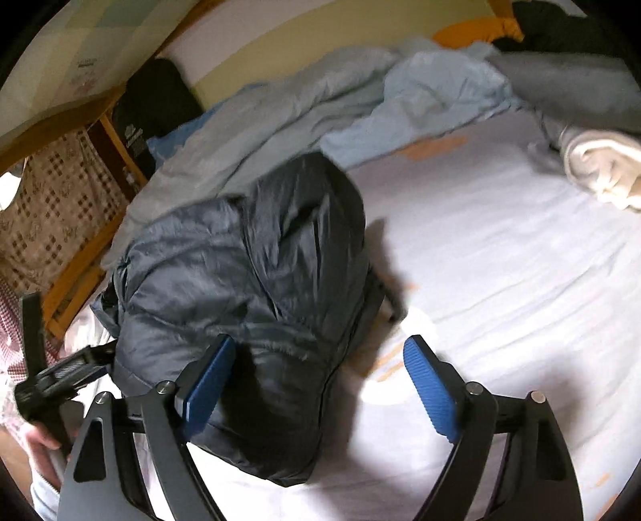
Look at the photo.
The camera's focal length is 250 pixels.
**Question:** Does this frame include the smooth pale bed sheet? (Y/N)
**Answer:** Y

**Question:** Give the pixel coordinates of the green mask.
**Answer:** Not in frame

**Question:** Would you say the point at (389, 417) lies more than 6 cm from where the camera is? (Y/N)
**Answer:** Y

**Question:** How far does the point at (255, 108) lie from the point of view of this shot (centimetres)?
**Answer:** 60.6

